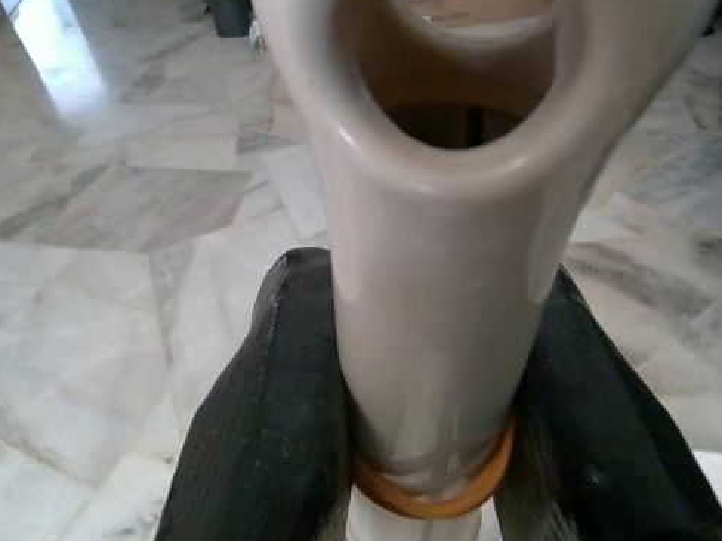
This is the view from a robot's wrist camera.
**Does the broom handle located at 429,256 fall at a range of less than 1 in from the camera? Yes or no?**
no

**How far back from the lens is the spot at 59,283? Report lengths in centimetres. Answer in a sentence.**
The spot at 59,283 lies at roughly 120.8 cm from the camera.

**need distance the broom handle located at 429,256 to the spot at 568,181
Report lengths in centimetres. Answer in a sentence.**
Measured in 3D, the distance from the broom handle located at 429,256 to the spot at 568,181 is 1.9 cm.

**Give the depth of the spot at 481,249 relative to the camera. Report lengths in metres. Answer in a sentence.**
The estimated depth of the spot at 481,249 from the camera is 0.063 m.

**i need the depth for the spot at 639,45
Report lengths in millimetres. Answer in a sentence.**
The spot at 639,45 is at a depth of 60 mm.

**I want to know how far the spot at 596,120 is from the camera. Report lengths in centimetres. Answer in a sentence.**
The spot at 596,120 appears at a camera distance of 6.7 cm.

